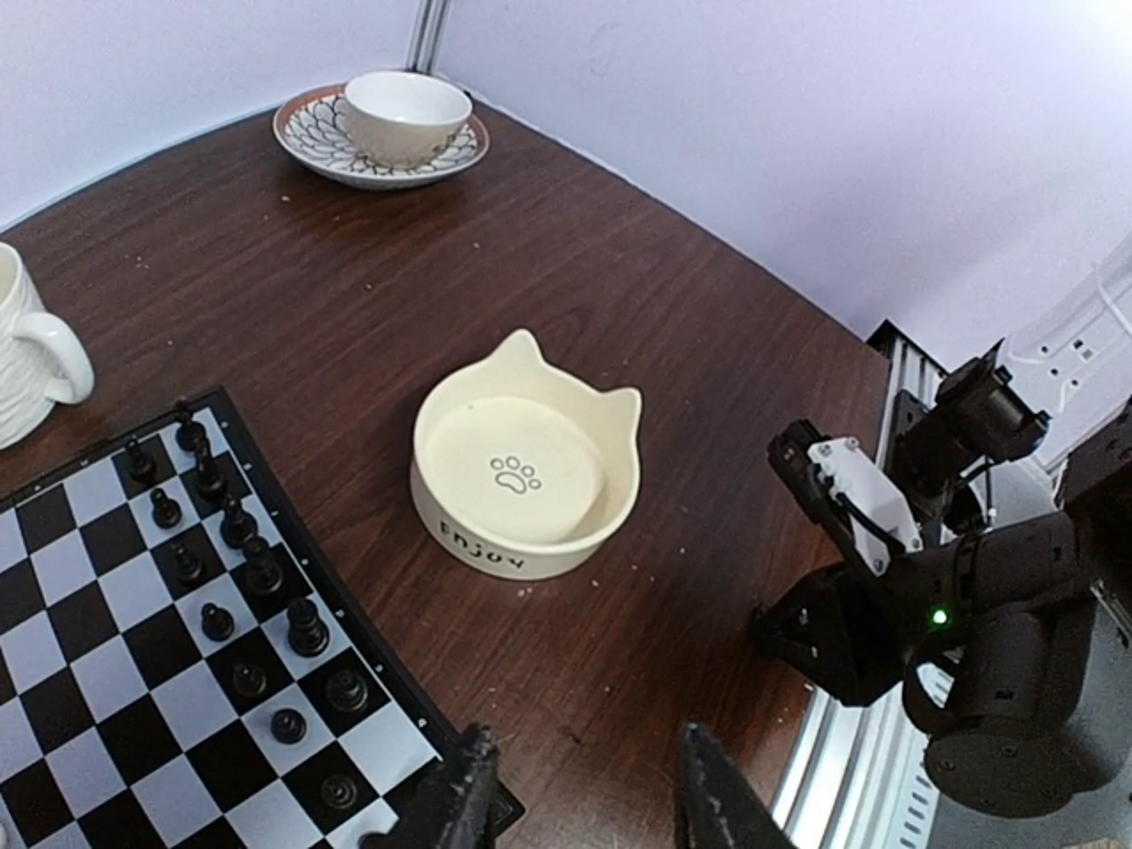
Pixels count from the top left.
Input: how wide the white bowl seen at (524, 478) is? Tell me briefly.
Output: About 12.6 centimeters, judging by the image.
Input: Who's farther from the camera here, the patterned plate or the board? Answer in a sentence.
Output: The patterned plate is further.
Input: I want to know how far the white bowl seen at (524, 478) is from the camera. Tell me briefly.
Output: Roughly 34.3 centimeters.
